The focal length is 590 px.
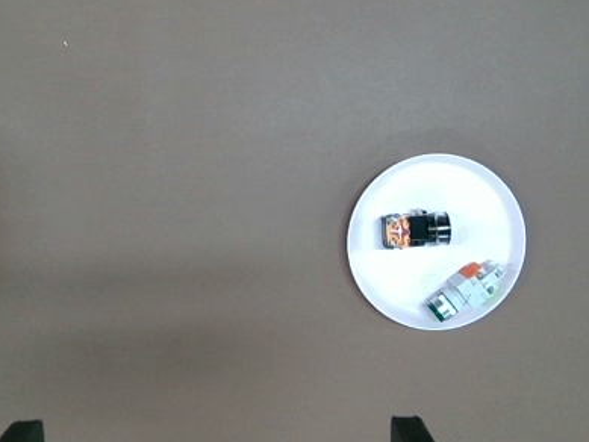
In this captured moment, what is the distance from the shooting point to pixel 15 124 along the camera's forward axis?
0.611 metres

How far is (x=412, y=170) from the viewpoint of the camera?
624 millimetres

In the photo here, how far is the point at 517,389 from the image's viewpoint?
653 millimetres

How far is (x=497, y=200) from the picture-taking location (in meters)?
0.629

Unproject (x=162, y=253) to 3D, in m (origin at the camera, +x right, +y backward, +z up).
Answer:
(-0.143, -0.628, -0.035)

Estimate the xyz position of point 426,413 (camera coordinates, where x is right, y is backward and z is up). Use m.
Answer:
(0.143, -0.652, -0.211)

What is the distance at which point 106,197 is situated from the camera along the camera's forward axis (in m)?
0.621

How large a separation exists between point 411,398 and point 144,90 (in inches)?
17.36

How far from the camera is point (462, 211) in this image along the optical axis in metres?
0.631

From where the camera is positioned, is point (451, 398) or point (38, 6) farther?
point (451, 398)

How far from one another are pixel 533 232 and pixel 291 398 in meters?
0.316

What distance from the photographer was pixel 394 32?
2.022ft

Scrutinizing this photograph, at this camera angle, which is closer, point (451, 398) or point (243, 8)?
point (243, 8)

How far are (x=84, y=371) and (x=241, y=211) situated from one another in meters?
0.251

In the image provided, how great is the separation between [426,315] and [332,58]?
29.0 cm

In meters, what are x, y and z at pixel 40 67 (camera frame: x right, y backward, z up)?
(-0.272, -0.607, 0.165)

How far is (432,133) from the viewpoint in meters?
0.627

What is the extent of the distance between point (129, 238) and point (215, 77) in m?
0.195

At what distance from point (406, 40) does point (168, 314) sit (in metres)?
0.386

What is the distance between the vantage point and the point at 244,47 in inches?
24.12
